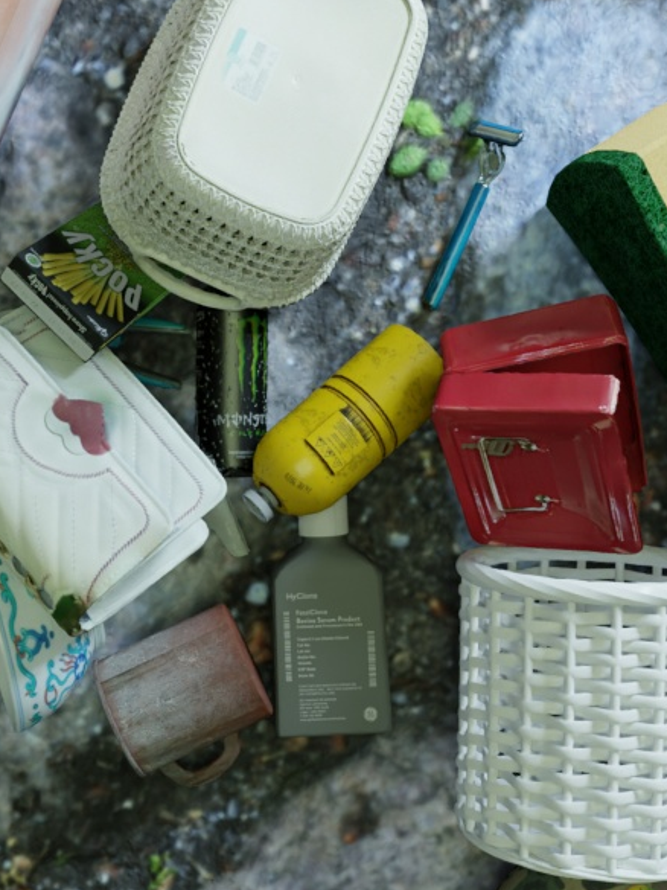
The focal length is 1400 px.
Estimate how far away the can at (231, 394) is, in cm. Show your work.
Edge pixels: (231, 312), (231, 478)
True size: about 12.0 cm
Size in the image = 478 - 312 = 166 px
Distance from the camera = focal length * true size / size in the image = 1400 * 12.0 / 166 = 101.2 cm
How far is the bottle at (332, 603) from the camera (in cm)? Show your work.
Edge pixels: (341, 498), (353, 734)
True size: about 17.3 cm
Size in the image = sqrt((353 - 341)^2 + (734 - 498)^2) = 236 px
Distance from the camera = focal length * true size / size in the image = 1400 * 17.3 / 236 = 102.6 cm
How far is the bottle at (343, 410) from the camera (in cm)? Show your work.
Edge pixels: (250, 511), (435, 348)
True size: about 17.3 cm
Size in the image = sqrt((435 - 250)^2 + (511 - 348)^2) = 247 px
Distance from the camera = focal length * true size / size in the image = 1400 * 17.3 / 247 = 98.1 cm
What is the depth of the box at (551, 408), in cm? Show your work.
Edge pixels: (550, 305), (548, 549)
True size: about 16.7 cm
Size in the image = sqrt((550 - 548)^2 + (549 - 305)^2) = 244 px
Distance from the camera = focal length * true size / size in the image = 1400 * 16.7 / 244 = 95.8 cm
